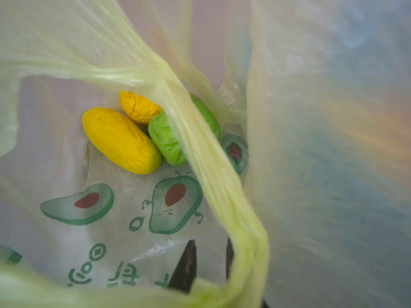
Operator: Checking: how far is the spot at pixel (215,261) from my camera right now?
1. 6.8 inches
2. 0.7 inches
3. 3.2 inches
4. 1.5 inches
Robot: 1. 6.8 inches
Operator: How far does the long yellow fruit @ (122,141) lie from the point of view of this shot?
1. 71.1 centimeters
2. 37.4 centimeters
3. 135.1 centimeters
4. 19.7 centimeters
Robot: 4. 19.7 centimeters
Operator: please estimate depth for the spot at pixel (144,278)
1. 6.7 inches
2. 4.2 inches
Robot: 1. 6.7 inches
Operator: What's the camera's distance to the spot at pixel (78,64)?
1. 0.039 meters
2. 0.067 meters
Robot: 2. 0.067 meters
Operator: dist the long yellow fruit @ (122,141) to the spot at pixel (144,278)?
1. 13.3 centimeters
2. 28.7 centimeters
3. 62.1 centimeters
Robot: 1. 13.3 centimeters
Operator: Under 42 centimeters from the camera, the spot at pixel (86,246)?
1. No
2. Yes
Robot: 2. Yes
